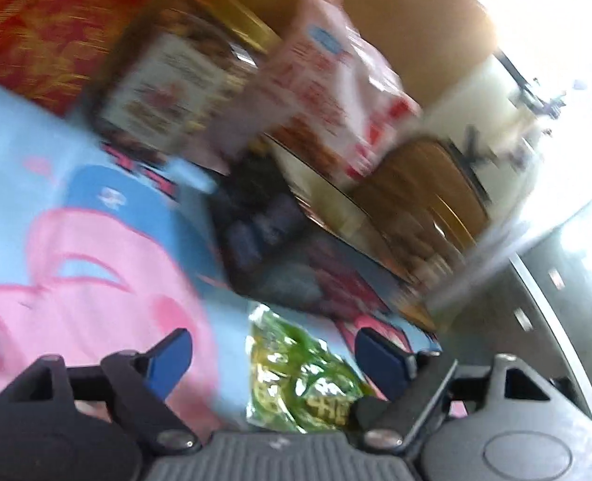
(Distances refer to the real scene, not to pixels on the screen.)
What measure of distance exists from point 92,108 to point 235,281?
0.191 meters

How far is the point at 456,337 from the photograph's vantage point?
72.1 centimetres

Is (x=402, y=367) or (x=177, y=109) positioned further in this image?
(x=177, y=109)

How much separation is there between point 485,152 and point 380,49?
29.9cm

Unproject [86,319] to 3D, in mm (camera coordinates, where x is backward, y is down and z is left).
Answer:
(-148, 38, 103)

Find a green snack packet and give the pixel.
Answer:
[298,381]

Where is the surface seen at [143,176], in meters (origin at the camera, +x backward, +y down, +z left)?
(-0.263, -0.053, 0.123)

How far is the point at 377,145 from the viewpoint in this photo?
0.439m

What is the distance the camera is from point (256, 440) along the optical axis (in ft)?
0.194

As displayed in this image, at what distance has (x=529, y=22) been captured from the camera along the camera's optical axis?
378 mm

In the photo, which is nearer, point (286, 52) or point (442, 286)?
point (286, 52)

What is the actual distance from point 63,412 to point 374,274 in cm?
29.0

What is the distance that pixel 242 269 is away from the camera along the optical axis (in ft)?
0.855

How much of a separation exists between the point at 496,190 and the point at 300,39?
55.0 centimetres

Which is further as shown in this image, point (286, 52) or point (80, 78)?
point (286, 52)

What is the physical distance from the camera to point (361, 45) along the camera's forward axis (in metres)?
0.348

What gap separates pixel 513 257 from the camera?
0.693m

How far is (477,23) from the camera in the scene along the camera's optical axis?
368mm

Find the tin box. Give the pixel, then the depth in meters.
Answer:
[270, 230], 0.253 meters
